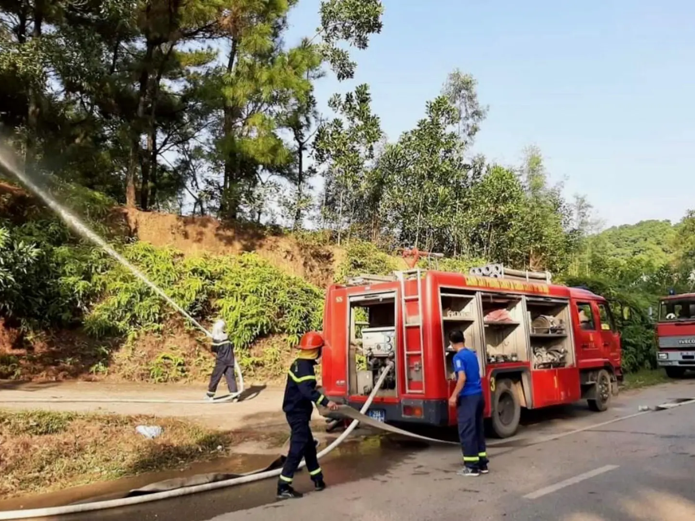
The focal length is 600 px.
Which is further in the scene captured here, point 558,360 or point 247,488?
point 558,360

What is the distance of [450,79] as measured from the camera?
29429 mm

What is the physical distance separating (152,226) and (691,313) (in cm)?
1672

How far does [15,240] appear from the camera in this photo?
12.1 m

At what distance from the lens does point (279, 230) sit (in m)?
21.8

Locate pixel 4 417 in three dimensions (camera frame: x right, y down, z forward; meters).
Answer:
(-4.35, 1.99, 7.76)

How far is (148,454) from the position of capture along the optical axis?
7.61 metres

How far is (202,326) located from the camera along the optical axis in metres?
16.2

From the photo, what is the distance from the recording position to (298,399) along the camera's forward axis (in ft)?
19.8

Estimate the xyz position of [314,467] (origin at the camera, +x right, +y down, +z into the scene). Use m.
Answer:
(-0.33, 2.09, 6.10)

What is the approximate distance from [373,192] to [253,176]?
4.58m

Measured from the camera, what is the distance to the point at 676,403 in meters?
11.8

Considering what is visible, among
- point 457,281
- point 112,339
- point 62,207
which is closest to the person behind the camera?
point 457,281

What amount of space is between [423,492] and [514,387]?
3876 millimetres

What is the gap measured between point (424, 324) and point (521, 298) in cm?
245

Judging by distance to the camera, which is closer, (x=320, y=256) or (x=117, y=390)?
(x=117, y=390)

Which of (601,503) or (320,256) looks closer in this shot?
(601,503)

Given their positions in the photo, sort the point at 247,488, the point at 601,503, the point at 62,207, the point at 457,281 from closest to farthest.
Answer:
1. the point at 601,503
2. the point at 247,488
3. the point at 457,281
4. the point at 62,207

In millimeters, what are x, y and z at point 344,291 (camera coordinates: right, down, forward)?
(-39, 481, 9449)

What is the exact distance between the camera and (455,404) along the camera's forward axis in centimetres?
689

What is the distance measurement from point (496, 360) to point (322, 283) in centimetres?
1186

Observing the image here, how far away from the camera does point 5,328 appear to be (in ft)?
46.4

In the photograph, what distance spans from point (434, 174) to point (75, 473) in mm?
18202
